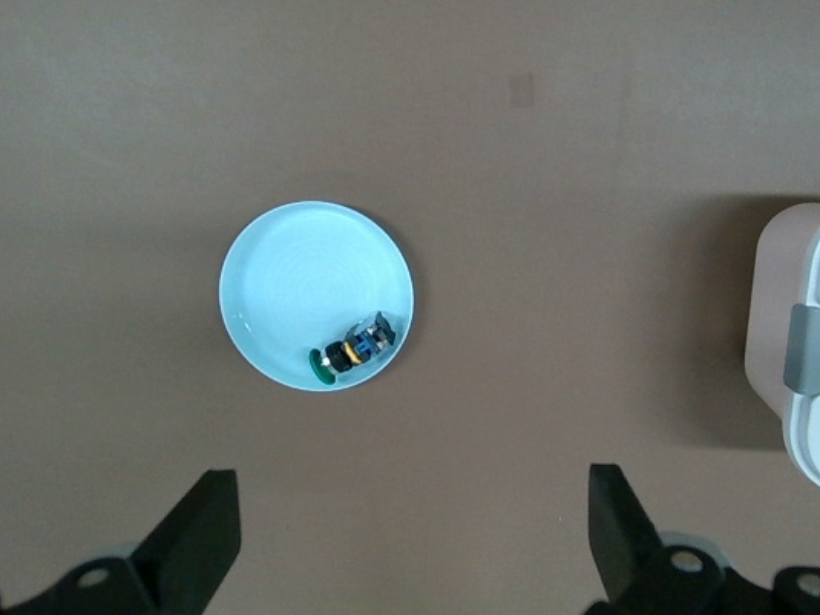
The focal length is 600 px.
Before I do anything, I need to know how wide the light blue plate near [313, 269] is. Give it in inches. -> 7.2 in
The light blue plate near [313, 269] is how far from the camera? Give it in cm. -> 57.2 cm
